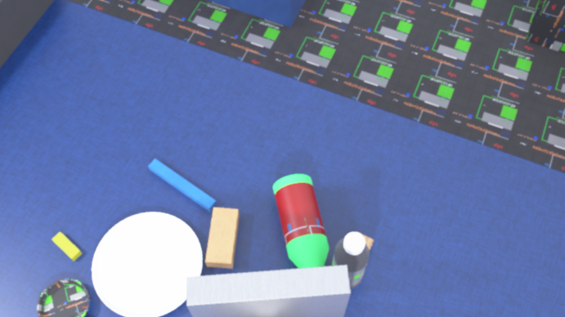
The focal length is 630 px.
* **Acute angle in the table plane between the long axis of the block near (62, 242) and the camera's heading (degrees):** 48°
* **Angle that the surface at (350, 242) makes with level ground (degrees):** 1°
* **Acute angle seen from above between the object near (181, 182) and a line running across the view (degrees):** 36°
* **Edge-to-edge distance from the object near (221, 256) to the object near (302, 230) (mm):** 66 mm
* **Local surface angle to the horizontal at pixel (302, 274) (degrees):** 0°
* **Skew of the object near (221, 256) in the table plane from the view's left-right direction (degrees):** 85°
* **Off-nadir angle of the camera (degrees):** 28°
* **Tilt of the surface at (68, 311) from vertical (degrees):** 90°
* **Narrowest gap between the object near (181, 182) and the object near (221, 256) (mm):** 8 mm
